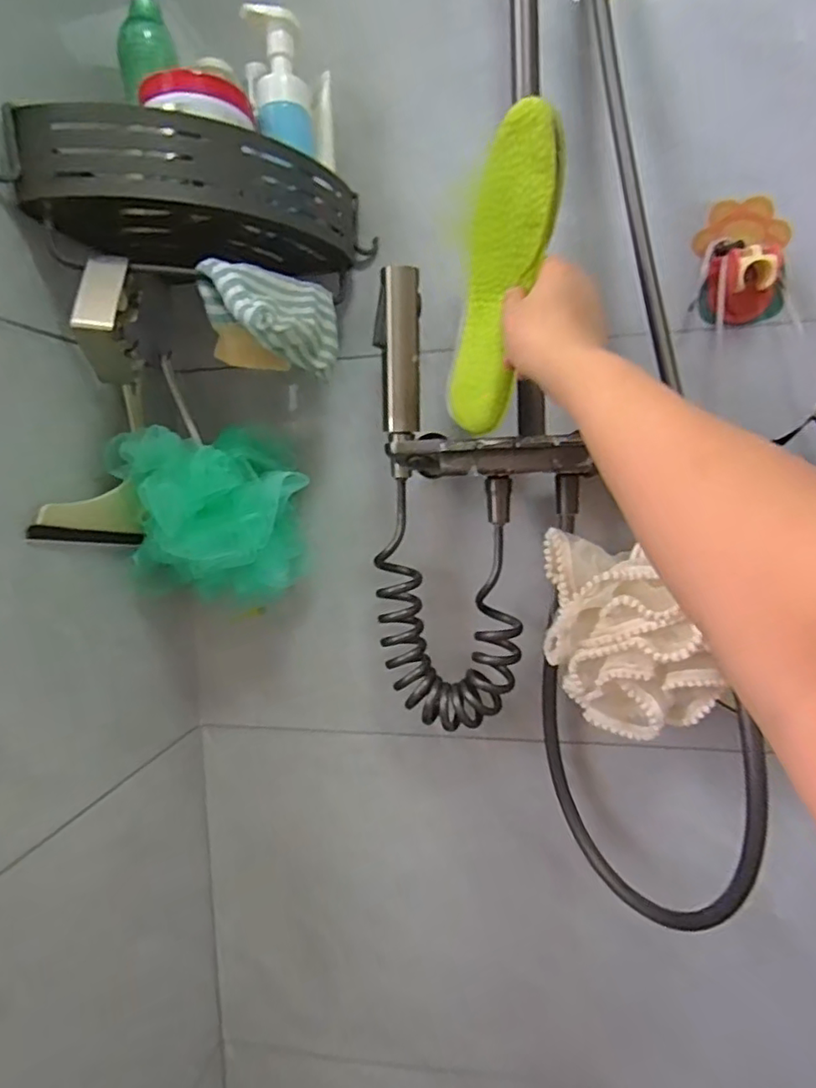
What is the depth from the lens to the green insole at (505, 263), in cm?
46.1
